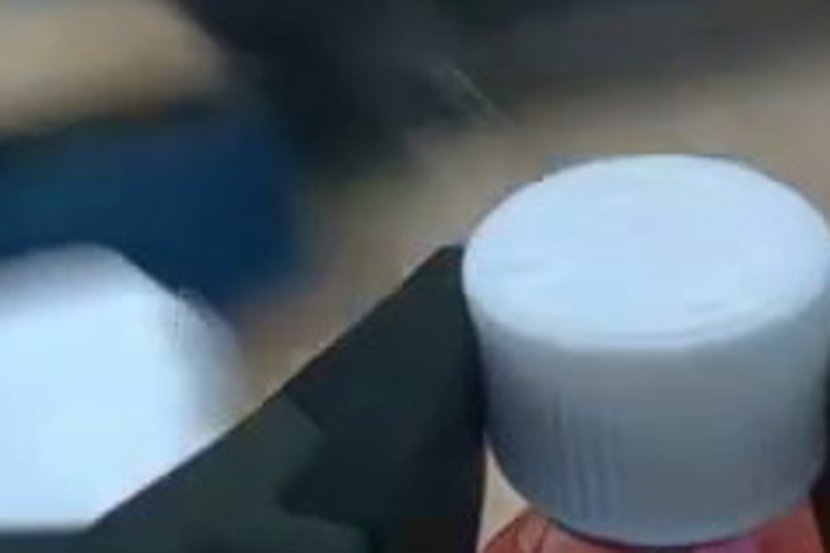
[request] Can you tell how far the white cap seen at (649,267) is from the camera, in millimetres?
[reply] 91 millimetres
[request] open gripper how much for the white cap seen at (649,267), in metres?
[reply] 0.026 metres
